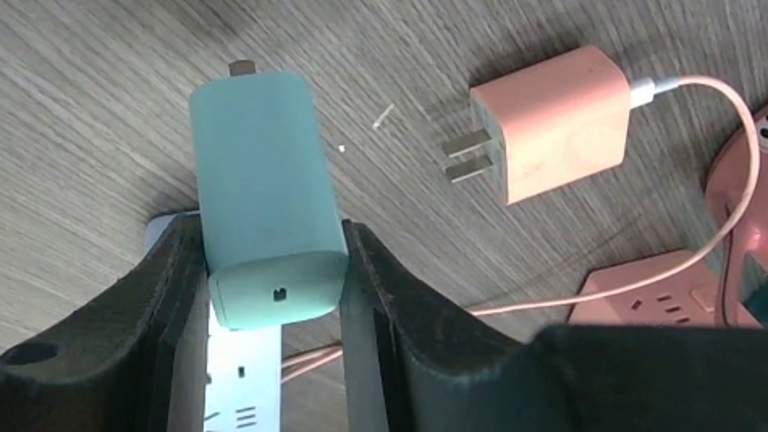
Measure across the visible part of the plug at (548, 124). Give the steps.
True size: about 6.8 cm
Endpoints: (455, 159), (650, 87)
Apparent size = sqrt((650 - 455)^2 + (159 - 87)^2) = 208 px
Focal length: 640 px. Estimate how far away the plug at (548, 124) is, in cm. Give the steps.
Depth = focal length * true size / apparent size = 640 * 6.8 / 208 = 20.9 cm
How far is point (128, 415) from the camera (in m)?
0.069
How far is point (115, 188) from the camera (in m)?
0.205
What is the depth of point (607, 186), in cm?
26.8
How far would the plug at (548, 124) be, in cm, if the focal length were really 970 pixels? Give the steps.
Depth = focal length * true size / apparent size = 970 * 6.8 / 208 = 31.7 cm
